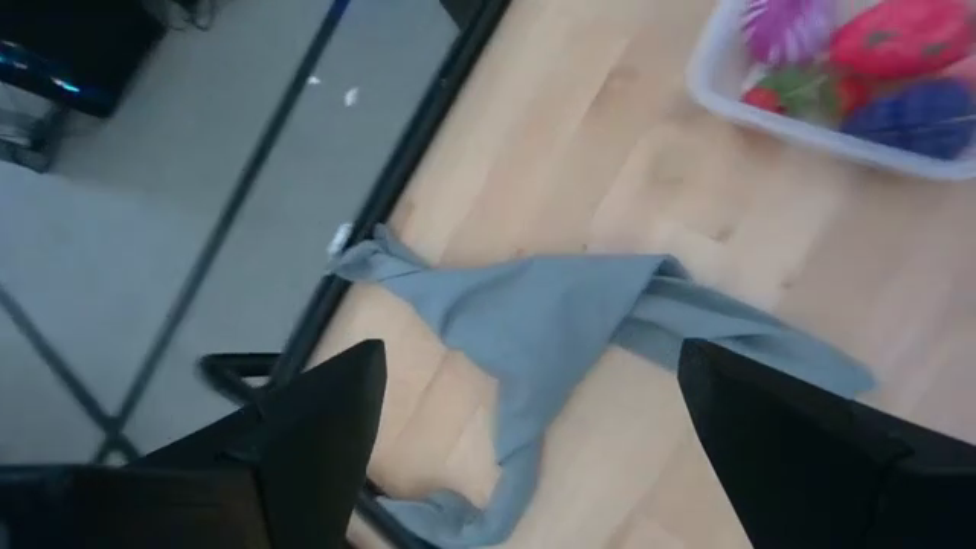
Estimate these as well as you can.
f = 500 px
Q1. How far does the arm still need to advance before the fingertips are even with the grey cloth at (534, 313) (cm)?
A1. about 21.4 centimetres

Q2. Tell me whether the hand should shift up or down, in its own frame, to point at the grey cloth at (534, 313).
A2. down

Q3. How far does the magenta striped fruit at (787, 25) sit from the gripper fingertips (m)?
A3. about 0.323 metres

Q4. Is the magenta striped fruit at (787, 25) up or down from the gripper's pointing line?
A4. up

